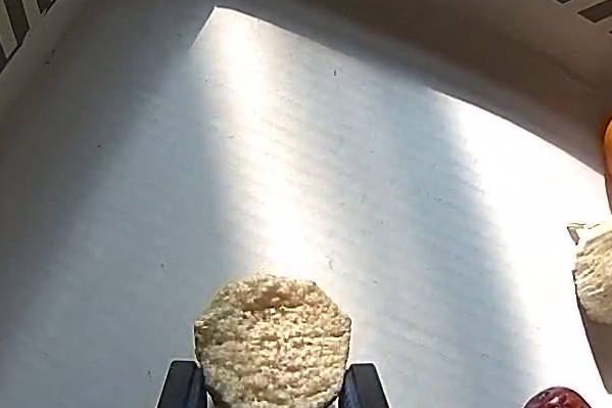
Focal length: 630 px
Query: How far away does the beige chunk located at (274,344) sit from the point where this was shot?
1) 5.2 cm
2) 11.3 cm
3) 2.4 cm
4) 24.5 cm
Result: 2
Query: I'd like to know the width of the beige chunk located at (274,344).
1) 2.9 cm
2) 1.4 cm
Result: 1
